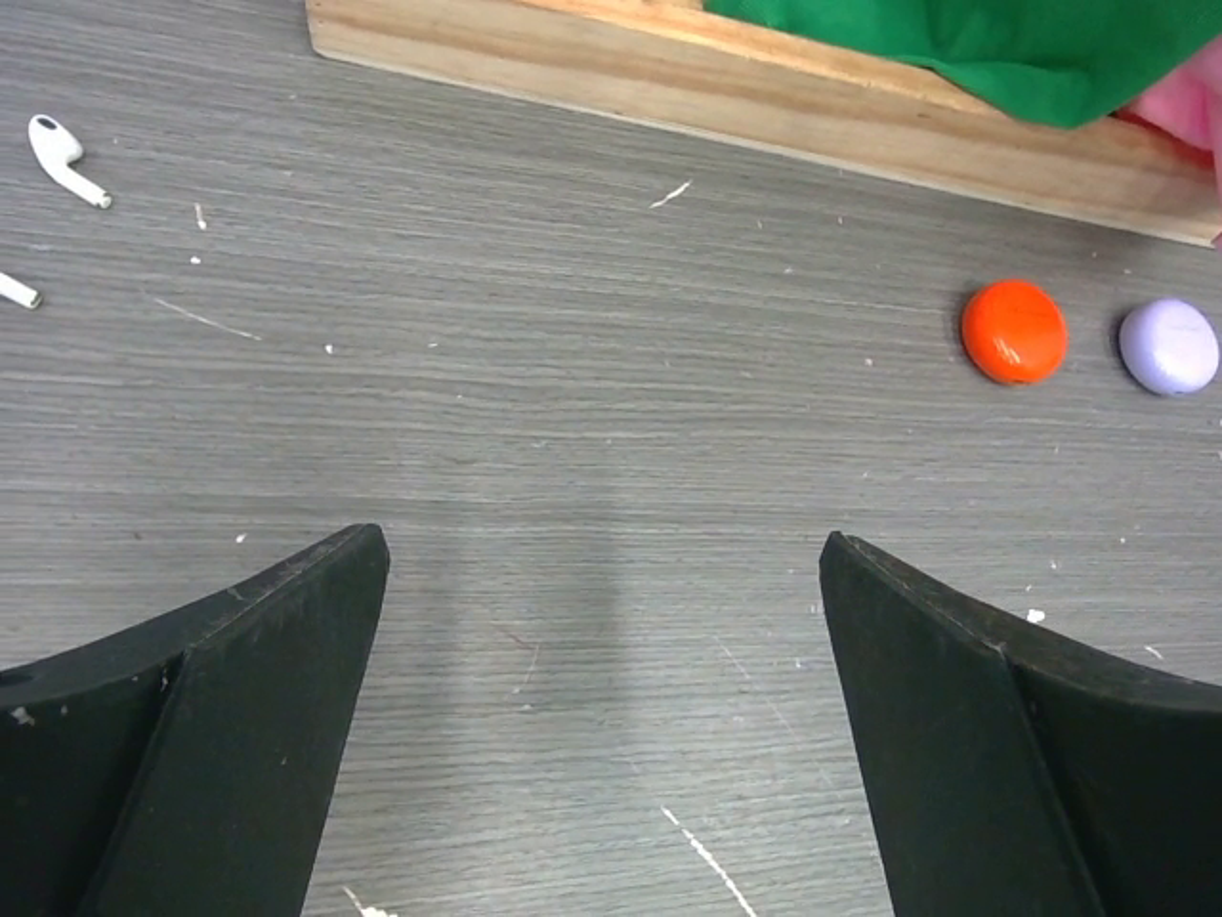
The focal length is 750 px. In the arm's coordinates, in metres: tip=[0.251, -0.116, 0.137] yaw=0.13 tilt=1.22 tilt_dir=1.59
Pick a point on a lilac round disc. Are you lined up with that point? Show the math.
Lilac round disc: pixel (1169, 342)
Going straight down, the gripper lands at: (504, 615)
Error right in the picture ~ 0.309 m
Error up in the picture ~ 0.137 m
Picture right, in the arm's axes = (cos(yaw), sin(yaw)) = (cos(0.13), sin(0.13)) = (0.992, 0.130)
Picture up, in the arm's axes = (-sin(yaw), cos(yaw)) = (-0.130, 0.992)
Move = error right * picture right + error up * picture up = 0.309 * (0.992, 0.130) + 0.137 * (-0.130, 0.992) = (0.289, 0.176) m
New position = tip + move = (0.251, -0.116) + (0.289, 0.176) = (0.540, 0.060) m
Distance to move = sqrt(0.289**2 + 0.176**2) = 0.338 m
Lined up (within 0.02 m)? 0.338 >= 0.02, so no
